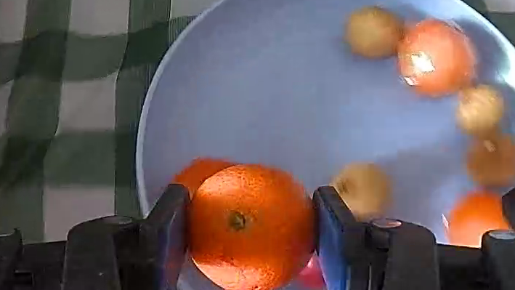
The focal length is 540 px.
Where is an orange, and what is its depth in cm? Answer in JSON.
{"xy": [251, 216], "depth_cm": 13.0}
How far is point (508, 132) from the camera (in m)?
0.24
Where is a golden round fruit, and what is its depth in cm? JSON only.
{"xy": [372, 30], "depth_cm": 25.3}
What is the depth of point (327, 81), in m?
0.26
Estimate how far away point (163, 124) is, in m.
0.22
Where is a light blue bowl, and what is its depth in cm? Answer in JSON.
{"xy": [263, 78], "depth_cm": 25.2}
